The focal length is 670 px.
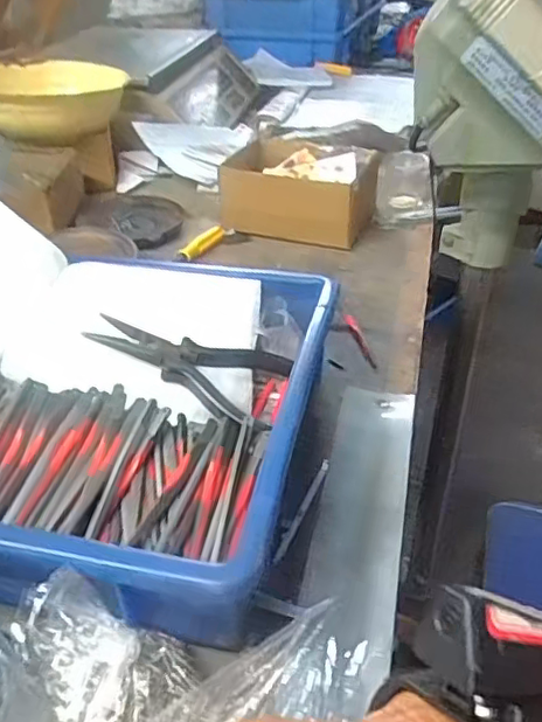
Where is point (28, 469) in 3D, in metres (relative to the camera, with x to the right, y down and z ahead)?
(-0.134, 0.061, 0.373)

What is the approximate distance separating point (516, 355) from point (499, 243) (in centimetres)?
99.6

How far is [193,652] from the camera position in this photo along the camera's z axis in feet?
1.111

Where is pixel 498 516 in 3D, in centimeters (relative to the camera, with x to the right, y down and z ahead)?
(36.1, 24.9, 105.6)

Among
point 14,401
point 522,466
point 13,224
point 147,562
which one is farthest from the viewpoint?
point 522,466

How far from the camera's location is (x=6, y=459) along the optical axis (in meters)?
0.378

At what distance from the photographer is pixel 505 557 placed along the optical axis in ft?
3.301

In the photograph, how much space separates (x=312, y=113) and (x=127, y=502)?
0.869 m

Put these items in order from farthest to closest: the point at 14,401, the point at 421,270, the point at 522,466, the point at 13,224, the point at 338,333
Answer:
the point at 522,466 > the point at 421,270 > the point at 338,333 > the point at 13,224 > the point at 14,401

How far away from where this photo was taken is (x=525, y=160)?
0.493 metres

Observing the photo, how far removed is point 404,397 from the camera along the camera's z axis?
496mm

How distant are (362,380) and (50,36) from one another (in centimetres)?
88.7

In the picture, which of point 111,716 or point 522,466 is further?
point 522,466

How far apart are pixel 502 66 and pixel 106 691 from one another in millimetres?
428

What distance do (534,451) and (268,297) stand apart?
3.456 feet

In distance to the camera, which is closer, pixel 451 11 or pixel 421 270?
pixel 451 11

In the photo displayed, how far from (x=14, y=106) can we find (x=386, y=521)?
0.604 meters

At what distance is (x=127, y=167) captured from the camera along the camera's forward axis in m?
0.871

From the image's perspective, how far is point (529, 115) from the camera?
0.456 m

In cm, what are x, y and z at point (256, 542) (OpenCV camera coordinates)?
(-0.7, 8.4, 30.6)

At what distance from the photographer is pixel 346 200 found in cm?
65.8

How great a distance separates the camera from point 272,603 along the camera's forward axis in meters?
0.362
